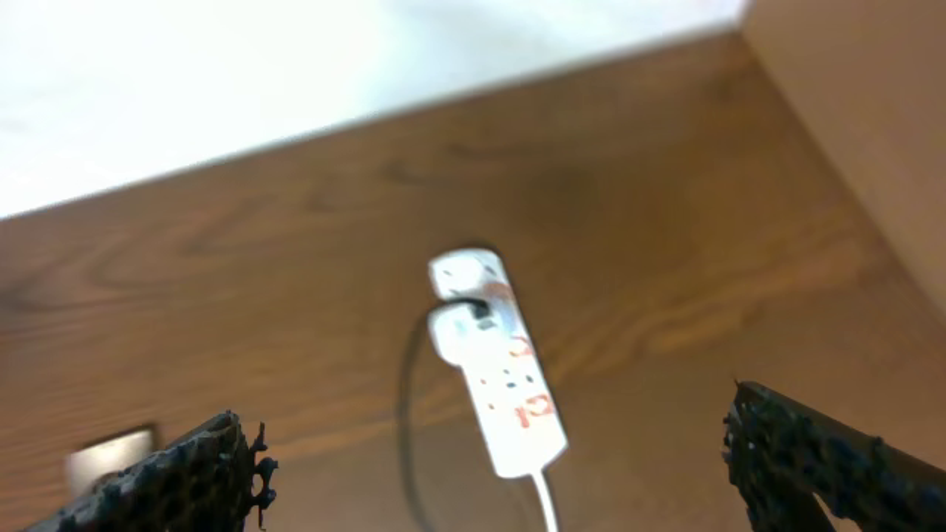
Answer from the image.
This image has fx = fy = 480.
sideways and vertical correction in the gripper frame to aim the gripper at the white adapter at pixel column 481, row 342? 0.9 cm to the right, 15.7 cm down
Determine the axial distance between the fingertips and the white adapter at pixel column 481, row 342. 26.9 cm
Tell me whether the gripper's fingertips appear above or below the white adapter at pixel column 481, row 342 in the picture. below
